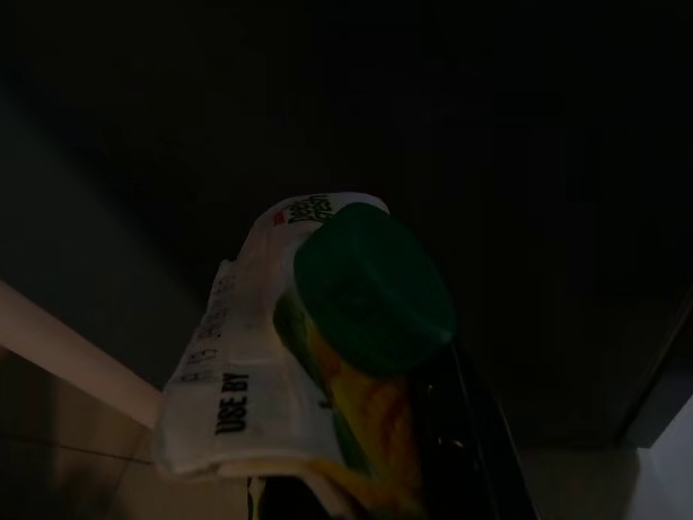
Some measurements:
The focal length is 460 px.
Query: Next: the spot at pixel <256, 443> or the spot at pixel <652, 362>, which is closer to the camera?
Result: spot at pixel <256, 443>
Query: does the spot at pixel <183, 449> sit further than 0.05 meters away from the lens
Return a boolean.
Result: true
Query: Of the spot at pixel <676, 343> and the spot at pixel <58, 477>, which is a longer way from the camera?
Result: spot at pixel <58, 477>
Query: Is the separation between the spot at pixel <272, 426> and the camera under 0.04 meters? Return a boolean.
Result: false
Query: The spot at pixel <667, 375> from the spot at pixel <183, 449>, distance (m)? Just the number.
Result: 0.613
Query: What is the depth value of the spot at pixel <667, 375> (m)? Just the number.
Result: 0.534
